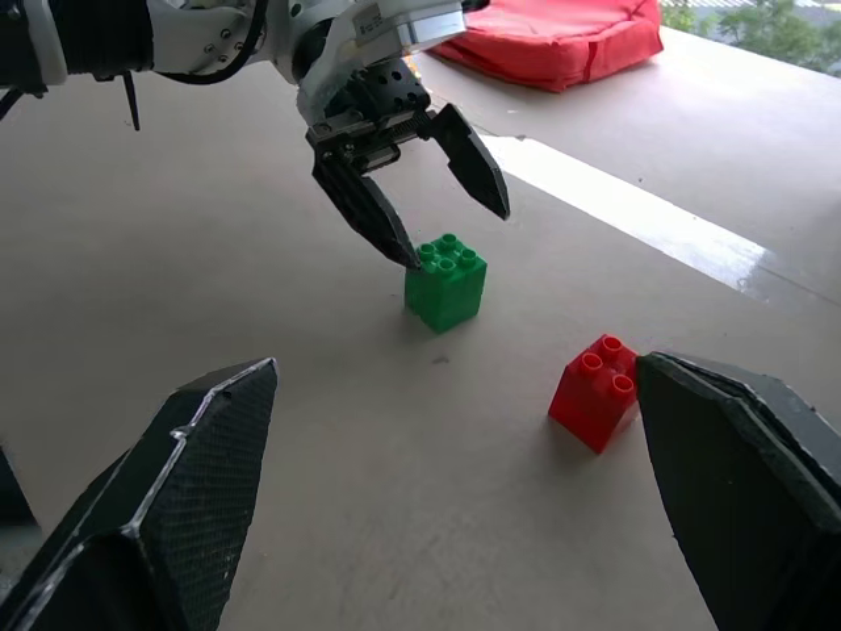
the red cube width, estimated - 1.4 inches
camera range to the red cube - 8.4 inches
